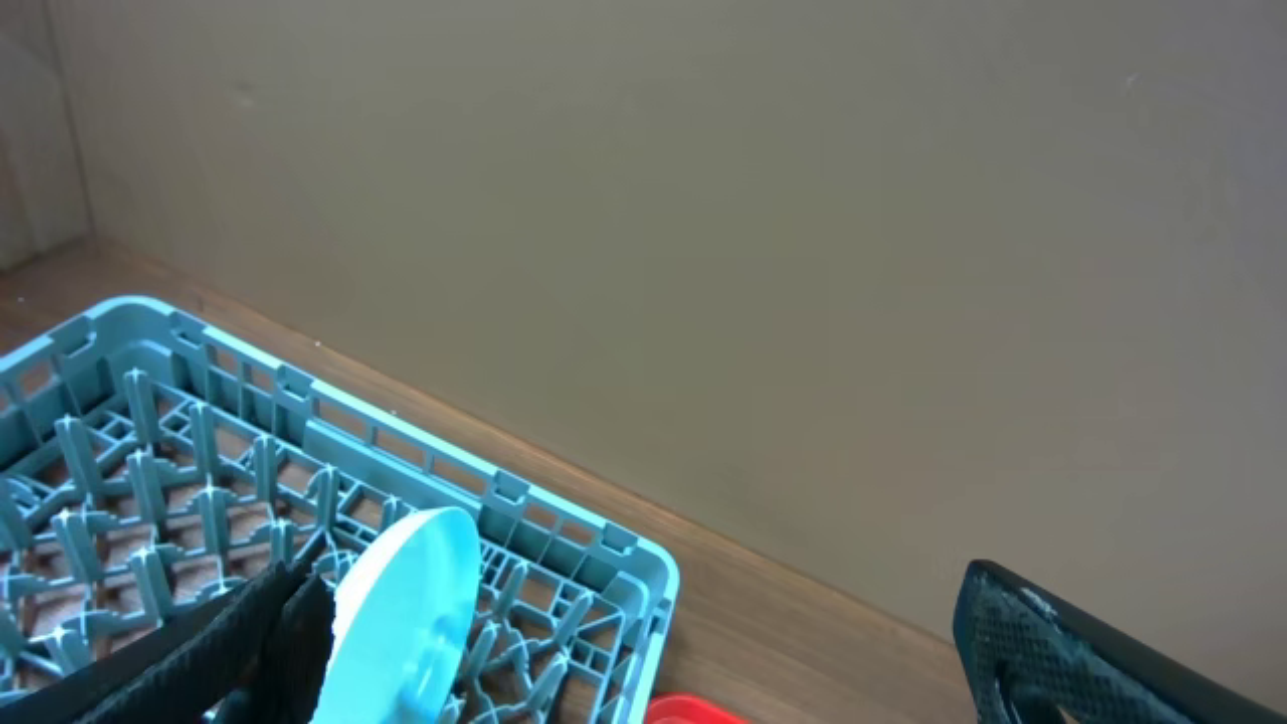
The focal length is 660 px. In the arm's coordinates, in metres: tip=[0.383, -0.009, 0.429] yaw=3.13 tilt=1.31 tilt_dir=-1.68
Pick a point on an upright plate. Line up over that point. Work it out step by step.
Upright plate: pixel (403, 602)
Where the gripper would land: below the image
Error right in the image ≈ -0.035 m
Error up in the image ≈ 0.153 m
Image right, in the arm's axes = (cos(yaw), sin(yaw)) = (cos(3.13), sin(3.13)) = (-1.000, 0.012)
Image up, in the arm's axes = (-sin(yaw), cos(yaw)) = (-0.012, -1.000)
Move = error right * image right + error up * image up = -0.035 * (-1.000, 0.012) + 0.153 * (-0.012, -1.000) = (0.033, -0.153) m
Goal = tip + move = (0.383, -0.009) + (0.033, -0.153) = (0.416, -0.162) m
Length of the move = sqrt(0.033^2 + (-0.153)^2) = 0.157 m
Lined up before moving (within 0.02 m)? 0.157 >= 0.02, so no
